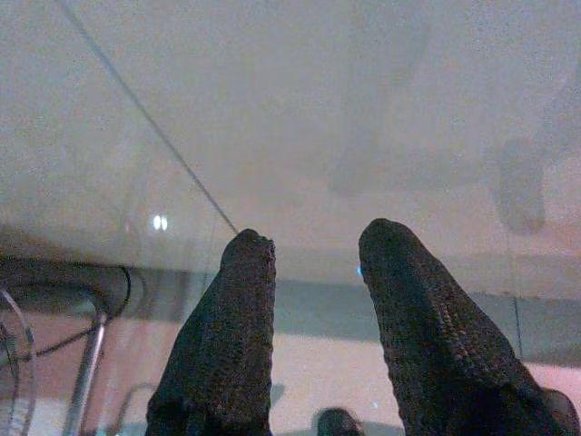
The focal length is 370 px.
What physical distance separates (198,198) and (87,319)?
0.569 meters

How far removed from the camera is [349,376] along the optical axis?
0.618m

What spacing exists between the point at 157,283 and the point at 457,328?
731mm

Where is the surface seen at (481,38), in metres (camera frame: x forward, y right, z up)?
(0.116, 0.061, 0.059)

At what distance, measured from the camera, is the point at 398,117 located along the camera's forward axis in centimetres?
15.9

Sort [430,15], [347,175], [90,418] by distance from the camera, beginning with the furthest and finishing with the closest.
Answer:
[90,418] → [347,175] → [430,15]

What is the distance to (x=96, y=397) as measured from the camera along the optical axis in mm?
658

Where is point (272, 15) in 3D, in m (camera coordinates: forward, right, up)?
(0.118, -0.006, 0.067)

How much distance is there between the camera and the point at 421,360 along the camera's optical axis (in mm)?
65

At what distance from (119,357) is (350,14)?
2.420 ft

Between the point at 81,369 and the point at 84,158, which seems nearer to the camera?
the point at 84,158

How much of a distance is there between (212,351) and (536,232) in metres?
0.276

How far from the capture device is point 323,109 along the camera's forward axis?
0.526ft

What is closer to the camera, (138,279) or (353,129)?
(353,129)

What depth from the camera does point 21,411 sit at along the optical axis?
25.65 inches

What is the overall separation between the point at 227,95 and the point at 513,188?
0.165 metres

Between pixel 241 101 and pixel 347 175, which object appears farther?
pixel 347 175

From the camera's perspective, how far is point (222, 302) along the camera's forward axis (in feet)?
0.226

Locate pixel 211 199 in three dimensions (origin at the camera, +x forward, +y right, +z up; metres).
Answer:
(0.283, -0.063, 0.016)

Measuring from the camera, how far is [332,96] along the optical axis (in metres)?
0.152

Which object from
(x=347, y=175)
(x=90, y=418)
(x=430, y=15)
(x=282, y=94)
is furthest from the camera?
(x=90, y=418)

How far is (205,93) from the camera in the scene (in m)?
0.161

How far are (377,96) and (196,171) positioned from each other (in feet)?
0.446
